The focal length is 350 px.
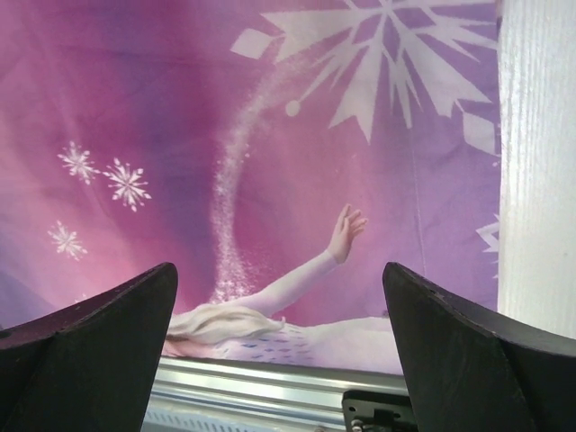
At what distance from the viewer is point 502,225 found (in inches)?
8.52

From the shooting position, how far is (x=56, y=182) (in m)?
0.307

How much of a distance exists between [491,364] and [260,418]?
1.261ft

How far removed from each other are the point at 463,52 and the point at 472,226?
4.07 inches

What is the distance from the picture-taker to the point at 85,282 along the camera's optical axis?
0.368 metres

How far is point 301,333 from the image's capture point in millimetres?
310

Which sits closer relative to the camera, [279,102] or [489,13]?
[489,13]

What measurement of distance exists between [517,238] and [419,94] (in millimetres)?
109

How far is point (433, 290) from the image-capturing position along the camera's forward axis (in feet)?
0.357

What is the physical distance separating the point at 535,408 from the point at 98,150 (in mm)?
302

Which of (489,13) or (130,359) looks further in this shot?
(489,13)

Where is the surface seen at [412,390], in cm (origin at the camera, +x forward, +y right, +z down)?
(11.6, 4.1, 5.7)

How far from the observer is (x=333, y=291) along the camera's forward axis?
0.279m

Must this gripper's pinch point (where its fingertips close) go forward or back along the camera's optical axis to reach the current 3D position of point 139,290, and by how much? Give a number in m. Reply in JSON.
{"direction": "back", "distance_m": 0.039}

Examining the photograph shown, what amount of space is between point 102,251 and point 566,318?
0.379 metres

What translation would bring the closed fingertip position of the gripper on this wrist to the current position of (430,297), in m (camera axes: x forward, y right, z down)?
(-0.046, 0.045, 0.003)

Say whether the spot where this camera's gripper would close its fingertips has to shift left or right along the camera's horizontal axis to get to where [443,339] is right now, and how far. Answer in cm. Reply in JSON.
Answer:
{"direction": "right", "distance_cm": 4.5}

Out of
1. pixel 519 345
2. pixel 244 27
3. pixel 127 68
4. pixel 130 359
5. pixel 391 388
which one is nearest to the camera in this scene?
pixel 519 345

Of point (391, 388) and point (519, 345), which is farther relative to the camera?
point (391, 388)

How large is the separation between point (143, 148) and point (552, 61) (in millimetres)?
259

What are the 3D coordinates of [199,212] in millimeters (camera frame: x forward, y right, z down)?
(279, -70, -5)

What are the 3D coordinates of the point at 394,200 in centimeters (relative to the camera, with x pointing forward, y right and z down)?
(22.9, 6.9, -1.2)

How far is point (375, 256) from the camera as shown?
0.253 m

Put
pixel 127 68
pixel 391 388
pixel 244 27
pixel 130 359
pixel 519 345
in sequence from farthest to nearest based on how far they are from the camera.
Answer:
pixel 391 388, pixel 127 68, pixel 244 27, pixel 130 359, pixel 519 345

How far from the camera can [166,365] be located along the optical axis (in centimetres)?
40.6

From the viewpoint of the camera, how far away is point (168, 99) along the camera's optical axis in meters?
0.243

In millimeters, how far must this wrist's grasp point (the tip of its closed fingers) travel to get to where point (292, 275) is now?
139
